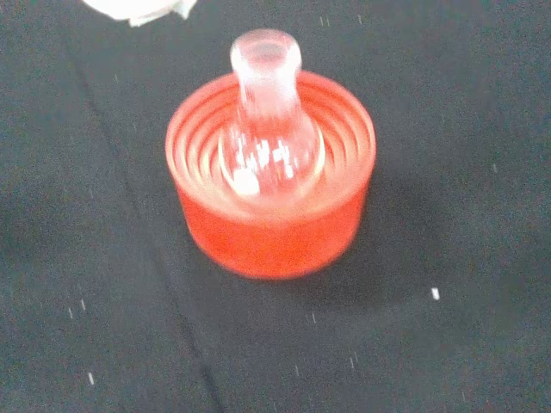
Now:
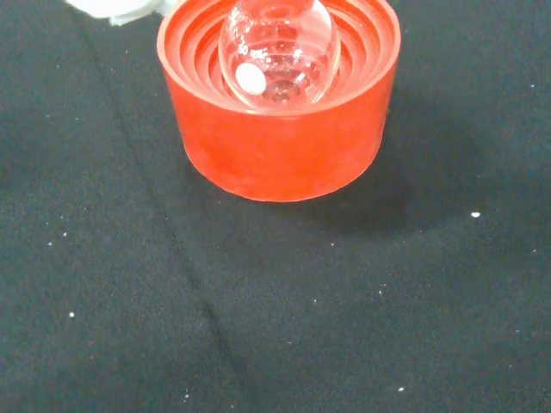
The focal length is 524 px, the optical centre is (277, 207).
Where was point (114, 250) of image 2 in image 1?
[127, 321]
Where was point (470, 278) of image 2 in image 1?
[427, 352]
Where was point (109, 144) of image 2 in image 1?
[120, 217]
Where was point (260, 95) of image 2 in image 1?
[254, 195]
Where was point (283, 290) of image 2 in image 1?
[271, 361]
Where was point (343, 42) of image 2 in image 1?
[325, 138]
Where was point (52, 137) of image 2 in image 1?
[69, 209]
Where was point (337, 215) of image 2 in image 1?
[318, 290]
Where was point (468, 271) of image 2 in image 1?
[426, 345]
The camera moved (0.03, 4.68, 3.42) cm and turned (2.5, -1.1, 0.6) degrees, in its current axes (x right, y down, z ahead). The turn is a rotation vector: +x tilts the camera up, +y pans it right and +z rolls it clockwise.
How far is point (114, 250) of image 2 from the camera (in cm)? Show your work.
In image 1: (127, 321)
Lens distortion: small
With the camera's turn undone = (127, 321) rotated by (-2.5, 1.1, -0.6) degrees = (138, 346)
Parallax in y = 346 - 250 = 96 px
Pixels from centre = 346 - 207 = 139 px
Depth = (focal length · move down - pixels from centre · move ahead) / parallax = (524 · 4.68 - 139 · 3.42) / 96 = (2452.32 - 475.38) / 96 = 1976.94 / 96 = 20.6 cm
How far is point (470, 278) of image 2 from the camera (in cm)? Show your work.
In image 1: (427, 352)
Lens distortion: small
With the camera's turn undone = (427, 352) rotated by (-2.5, 1.1, -0.6) degrees = (442, 376)
Parallax in y = 376 - 278 = 98 px
Pixels from centre = 376 - 207 = 169 px
Depth = (focal length · move down - pixels from centre · move ahead) / parallax = (524 · 4.68 - 169 · 3.42) / 98 = (2452.32 - 577.98) / 98 = 1874.34 / 98 = 19.1 cm
